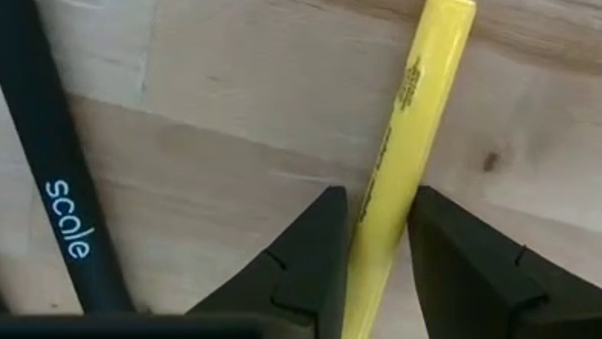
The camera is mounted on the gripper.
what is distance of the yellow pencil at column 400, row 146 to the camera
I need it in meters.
The camera is 0.096m from the yellow pencil at column 400, row 146.

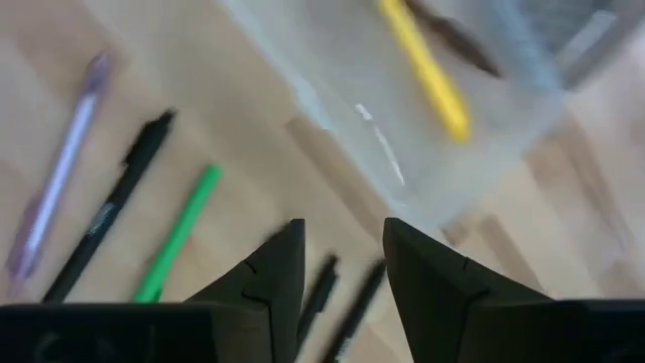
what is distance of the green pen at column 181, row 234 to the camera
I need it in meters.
The camera is 0.198m from the green pen at column 181, row 234.

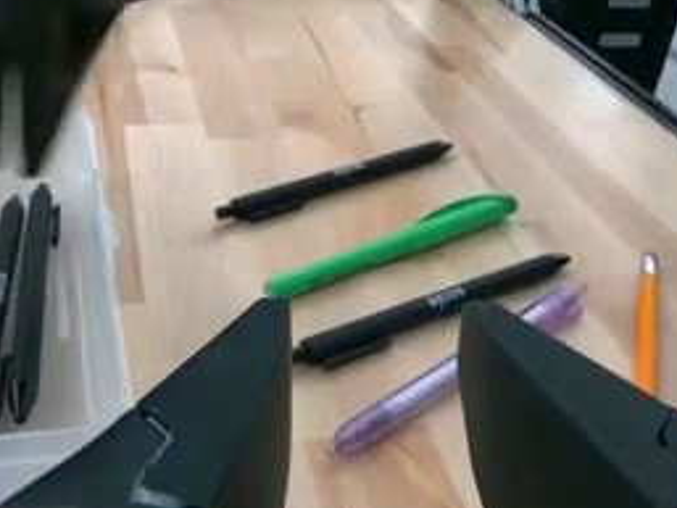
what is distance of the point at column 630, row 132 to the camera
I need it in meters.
The camera is 0.520m from the point at column 630, row 132.

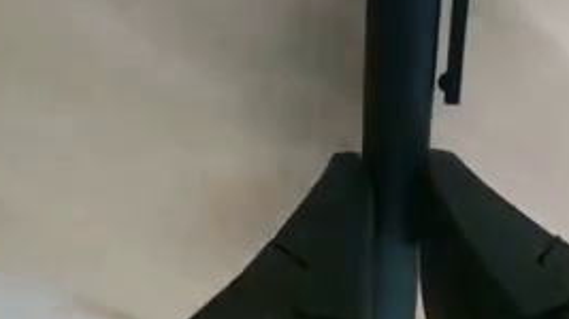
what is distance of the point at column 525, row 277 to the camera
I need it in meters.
The camera is 0.068m from the point at column 525, row 277.

